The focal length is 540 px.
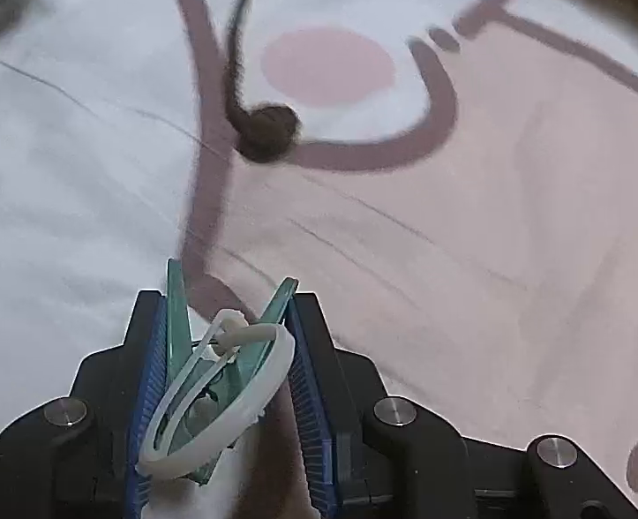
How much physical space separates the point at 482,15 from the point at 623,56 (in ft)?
0.242

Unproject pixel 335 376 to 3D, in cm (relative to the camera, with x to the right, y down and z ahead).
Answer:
(0.3, 2.1, 9.6)

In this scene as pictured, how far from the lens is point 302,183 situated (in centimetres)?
17.2

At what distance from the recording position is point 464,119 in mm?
191

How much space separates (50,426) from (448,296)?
121 millimetres

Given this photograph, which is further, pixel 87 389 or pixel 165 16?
pixel 165 16

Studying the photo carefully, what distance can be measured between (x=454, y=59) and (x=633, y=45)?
0.343ft

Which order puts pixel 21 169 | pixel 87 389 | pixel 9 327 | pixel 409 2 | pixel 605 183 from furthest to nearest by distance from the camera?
pixel 409 2, pixel 605 183, pixel 21 169, pixel 9 327, pixel 87 389

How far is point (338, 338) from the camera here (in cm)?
15.5

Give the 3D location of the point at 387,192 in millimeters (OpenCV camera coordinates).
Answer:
(22, -21, 175)

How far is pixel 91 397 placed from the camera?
0.280ft

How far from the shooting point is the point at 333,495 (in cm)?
7.5

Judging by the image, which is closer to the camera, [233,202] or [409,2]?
[233,202]

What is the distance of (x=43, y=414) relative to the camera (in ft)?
0.251

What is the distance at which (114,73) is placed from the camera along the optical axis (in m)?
0.178

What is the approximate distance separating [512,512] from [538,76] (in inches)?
7.11

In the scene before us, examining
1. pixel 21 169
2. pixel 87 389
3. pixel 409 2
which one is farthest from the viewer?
pixel 409 2

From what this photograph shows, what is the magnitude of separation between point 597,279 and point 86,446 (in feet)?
0.538

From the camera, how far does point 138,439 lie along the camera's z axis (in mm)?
81

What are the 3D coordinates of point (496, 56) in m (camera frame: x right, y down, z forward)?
(0.076, -0.080, 0.207)

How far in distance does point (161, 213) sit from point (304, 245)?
0.146 ft

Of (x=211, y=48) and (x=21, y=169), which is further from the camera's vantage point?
(x=211, y=48)

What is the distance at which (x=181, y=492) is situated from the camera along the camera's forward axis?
12.8cm
